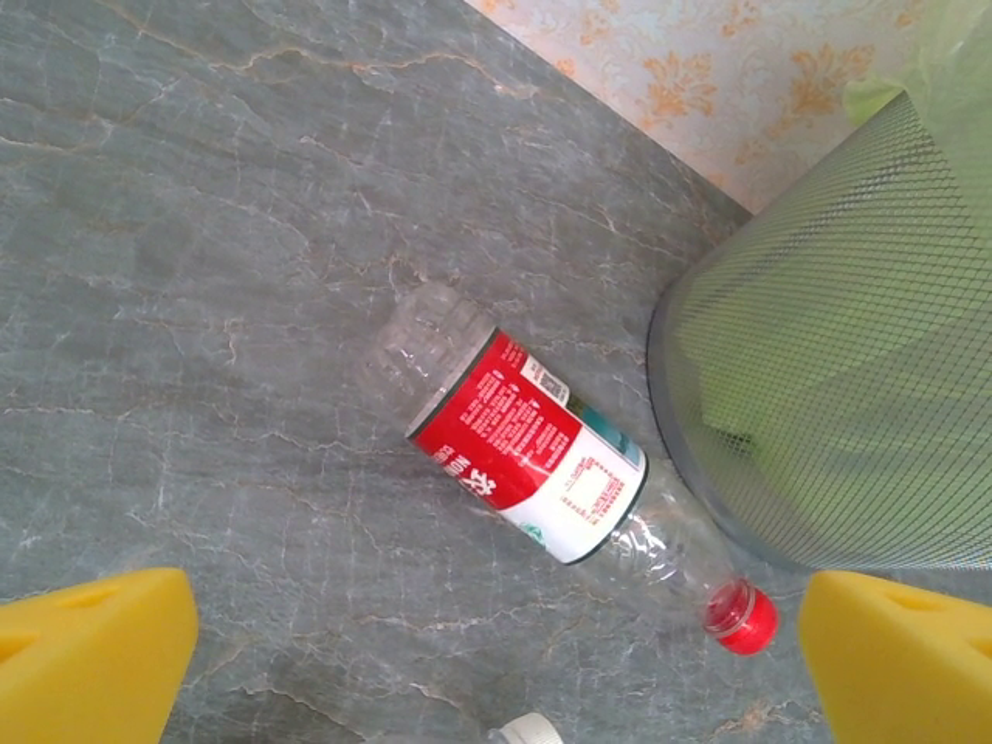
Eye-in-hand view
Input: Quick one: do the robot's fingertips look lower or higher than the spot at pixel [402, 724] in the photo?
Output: Higher
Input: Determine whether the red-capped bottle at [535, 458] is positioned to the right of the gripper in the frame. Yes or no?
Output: Yes
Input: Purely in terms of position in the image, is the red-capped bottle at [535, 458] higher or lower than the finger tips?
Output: Higher
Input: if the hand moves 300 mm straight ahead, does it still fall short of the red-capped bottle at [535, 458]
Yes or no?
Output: No
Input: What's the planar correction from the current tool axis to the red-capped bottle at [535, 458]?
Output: Right 16 mm; down 67 mm
